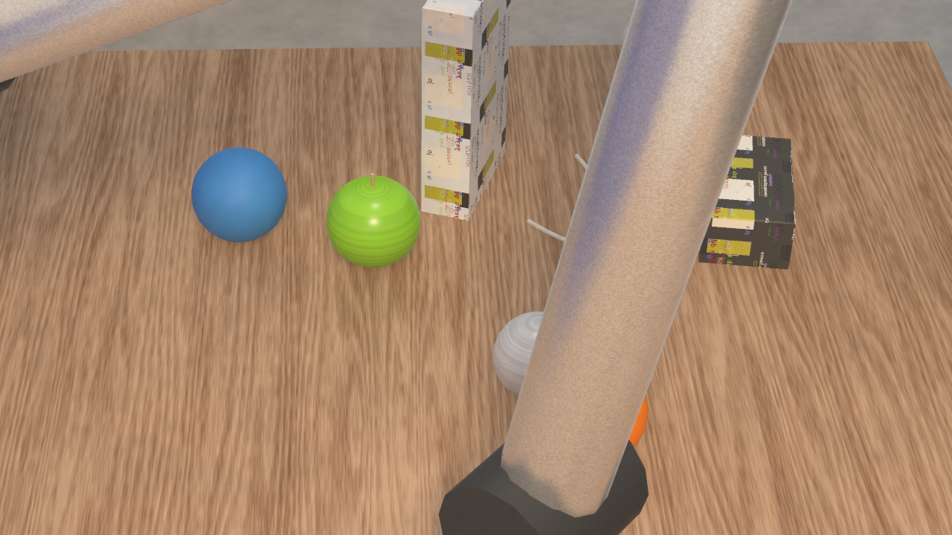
### Camera distance of the box seen at 462,101? Answer in a sentence.
From where the picture was taken, the box seen at 462,101 is about 1.24 meters away.

### How far from the ball seen at 239,195 is the box seen at 462,101? Answer in a sentence.
The distance from the box seen at 462,101 to the ball seen at 239,195 is 0.17 meters.

### Which one is less deep in the scene, pixel 556,478 or the ball seen at 239,195? Answer in a sentence.
Comparing pixel 556,478 with the ball seen at 239,195, the nearer to the camera is pixel 556,478.

### Let me check the distance from pixel 556,478 to pixel 230,201. Answer in a sentence.
A straight line from pixel 556,478 to pixel 230,201 would be 0.45 meters long.

### What depth would a depth sensor at the camera report for pixel 262,200? Answer in a sentence.
From the lens, pixel 262,200 is about 1.24 meters away.

### Where along the depth axis is pixel 315,316, counting from the camera? Answer in a sentence.
Pixel 315,316 appears at a camera distance of 1.21 meters.

### I'm trying to tell which is farther from the camera, pixel 712,242 or pixel 567,334. Answer in a sentence.
Of pixel 712,242 and pixel 567,334, the camera is farther from pixel 712,242.

